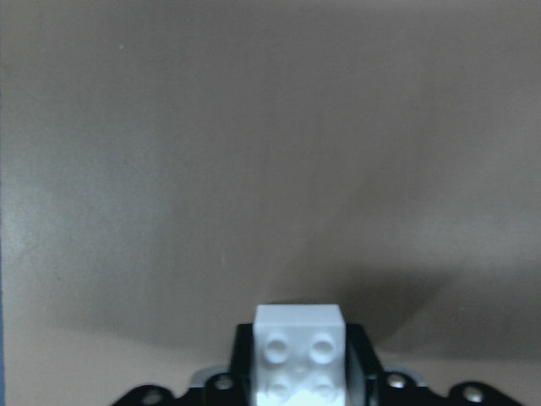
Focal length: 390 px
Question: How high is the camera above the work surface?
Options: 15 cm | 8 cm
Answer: 15 cm

